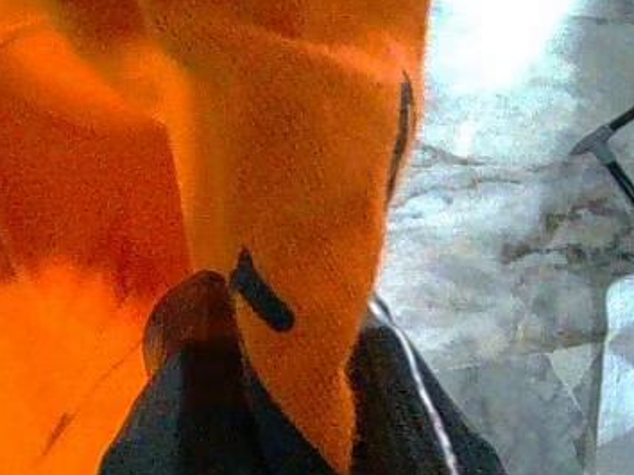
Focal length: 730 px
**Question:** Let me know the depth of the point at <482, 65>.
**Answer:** 1.172 m

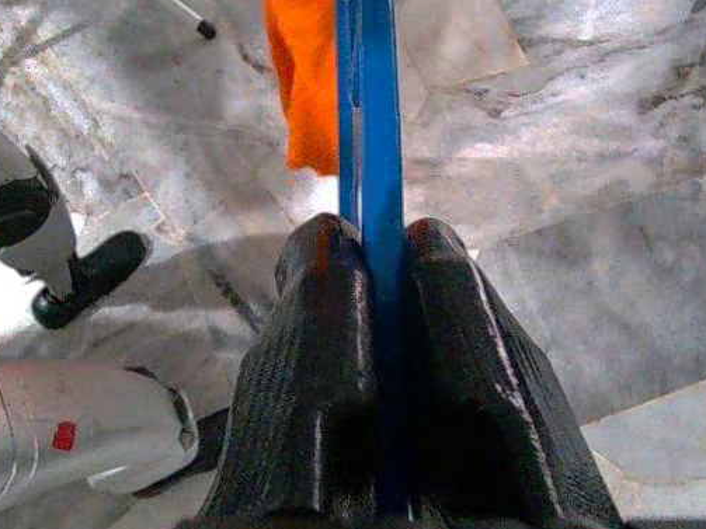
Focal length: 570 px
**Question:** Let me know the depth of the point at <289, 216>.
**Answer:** 0.879 m

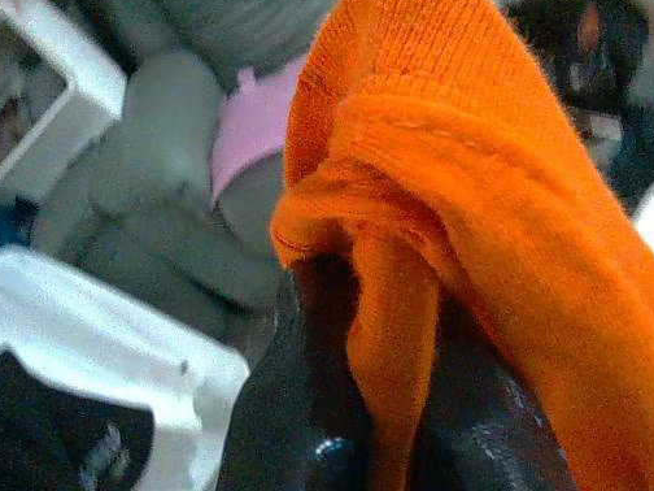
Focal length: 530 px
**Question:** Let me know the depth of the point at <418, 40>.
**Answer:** 0.071 m

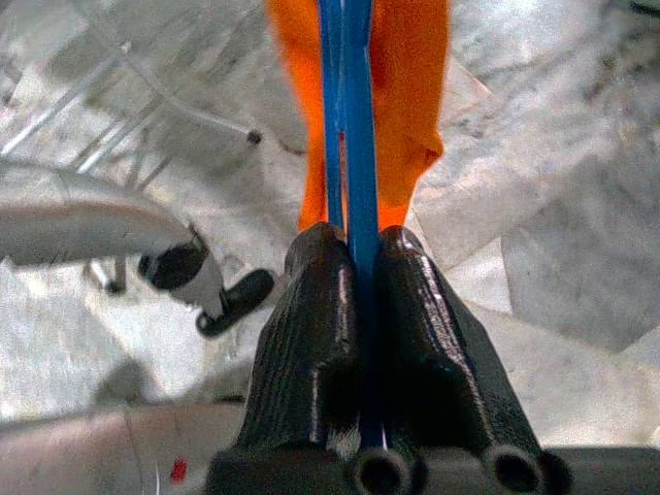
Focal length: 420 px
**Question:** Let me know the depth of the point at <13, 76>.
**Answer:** 1.214 m

